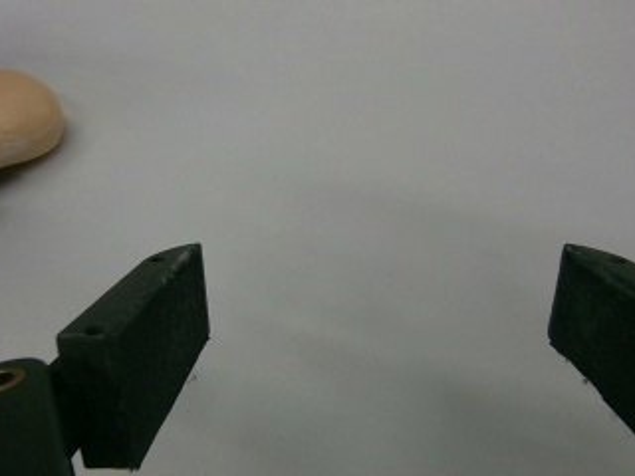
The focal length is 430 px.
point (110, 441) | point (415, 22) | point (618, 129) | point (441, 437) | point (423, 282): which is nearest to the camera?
point (110, 441)

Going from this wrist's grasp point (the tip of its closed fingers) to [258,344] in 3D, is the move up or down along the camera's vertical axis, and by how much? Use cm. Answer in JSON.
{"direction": "down", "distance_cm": 2.3}

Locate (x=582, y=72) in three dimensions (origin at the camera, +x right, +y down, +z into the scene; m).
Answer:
(0.137, -0.086, 0.214)

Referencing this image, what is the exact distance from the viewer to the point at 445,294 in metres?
0.136

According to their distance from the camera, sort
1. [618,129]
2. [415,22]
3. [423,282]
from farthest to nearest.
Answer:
[415,22], [618,129], [423,282]

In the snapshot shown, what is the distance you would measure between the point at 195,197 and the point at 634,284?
0.456ft

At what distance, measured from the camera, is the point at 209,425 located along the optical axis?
0.375ft

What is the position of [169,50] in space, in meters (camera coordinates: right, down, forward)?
(-0.078, -0.099, 0.231)

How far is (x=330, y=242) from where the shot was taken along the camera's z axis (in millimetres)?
150

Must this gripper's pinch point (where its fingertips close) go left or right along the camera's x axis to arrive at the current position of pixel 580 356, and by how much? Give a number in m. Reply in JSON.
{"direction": "right", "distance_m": 0.039}

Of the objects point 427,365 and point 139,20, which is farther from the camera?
point 139,20

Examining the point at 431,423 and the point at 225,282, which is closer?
the point at 431,423

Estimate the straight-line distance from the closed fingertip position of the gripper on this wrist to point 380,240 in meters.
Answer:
0.039

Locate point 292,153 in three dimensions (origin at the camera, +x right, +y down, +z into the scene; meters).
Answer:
(-0.010, -0.035, 0.179)

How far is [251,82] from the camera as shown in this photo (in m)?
0.211

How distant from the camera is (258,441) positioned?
111mm

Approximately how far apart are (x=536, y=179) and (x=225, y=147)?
5.01 inches

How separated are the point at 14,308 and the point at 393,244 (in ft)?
0.401

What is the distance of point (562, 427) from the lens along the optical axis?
110mm

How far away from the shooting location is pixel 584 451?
0.107m

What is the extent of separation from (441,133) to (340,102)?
4.9cm

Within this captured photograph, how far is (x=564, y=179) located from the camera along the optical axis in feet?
0.546

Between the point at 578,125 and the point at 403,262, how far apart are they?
0.115 metres

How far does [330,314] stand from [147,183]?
0.296 feet

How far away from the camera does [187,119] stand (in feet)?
0.636

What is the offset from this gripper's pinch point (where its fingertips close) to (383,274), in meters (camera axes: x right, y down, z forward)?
(0.007, 0.004, 0.030)

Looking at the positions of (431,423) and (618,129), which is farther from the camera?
(618,129)
